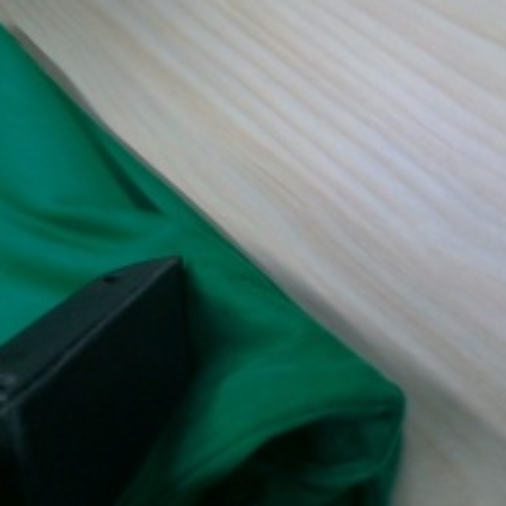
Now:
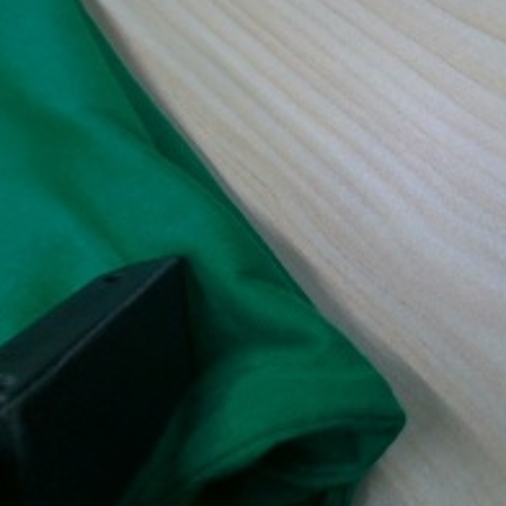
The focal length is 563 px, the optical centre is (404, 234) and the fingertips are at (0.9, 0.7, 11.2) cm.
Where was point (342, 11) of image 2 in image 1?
[350, 21]
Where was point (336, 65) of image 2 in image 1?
[349, 74]
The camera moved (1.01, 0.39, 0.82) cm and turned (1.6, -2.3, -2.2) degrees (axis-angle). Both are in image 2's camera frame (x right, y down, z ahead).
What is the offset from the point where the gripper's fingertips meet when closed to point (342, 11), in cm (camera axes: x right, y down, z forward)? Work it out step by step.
Match in image 1: (350, 21)
Lens distortion: small
With the camera's turn undone = (350, 21) rotated by (-1.6, 2.3, 2.2) degrees = (381, 38)
Disparity in x = 381 - 342 = 39 px
Pixels from centre = 381 - 404 = -23 px
Depth = (focal length * move right - pixels from centre * move ahead) / disparity = (563 * 1.01 - (-23) * 0.82) / 39 = (568.63 - (-18.86)) / 39 = 587.49 / 39 = 15.1 cm
Right of the camera = (x - centre x) * depth / focal length = (342 - 404) * 15.1 / 563 = -1.7 cm
Down from the camera = (y - centre y) * depth / focal length = (11 - 234) * 15.1 / 563 = -6.0 cm
Offset = (right, down, depth) - fingertips = (-1.7, -6.0, 15.1) - (0.9, 0.7, 11.2) = (-2.6, -6.7, 3.9) cm
If I closed now, would that point be between the fingertips? no
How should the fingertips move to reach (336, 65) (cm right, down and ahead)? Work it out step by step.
Match in image 1: (349, 74)
Lens distortion: small
With the camera's turn undone = (349, 74) rotated by (-1.6, 2.3, 2.2) degrees = (378, 90)
Disparity in x = 378 - 336 = 42 px
Pixels from centre = 378 - 404 = -26 px
Depth = (focal length * move right - pixels from centre * move ahead) / disparity = (563 * 1.01 - (-26) * 0.82) / 42 = (568.63 - (-21.32)) / 42 = 589.95 / 42 = 14.0 cm
Right of the camera = (x - centre x) * depth / focal length = (336 - 404) * 14.0 / 563 = -1.7 cm
Down from the camera = (y - centre y) * depth / focal length = (65 - 234) * 14.0 / 563 = -4.2 cm
Offset = (right, down, depth) - fingertips = (-1.7, -4.2, 14.0) - (0.9, 0.7, 11.2) = (-2.6, -4.9, 2.8) cm
If I closed now, would that point be between the fingertips? no
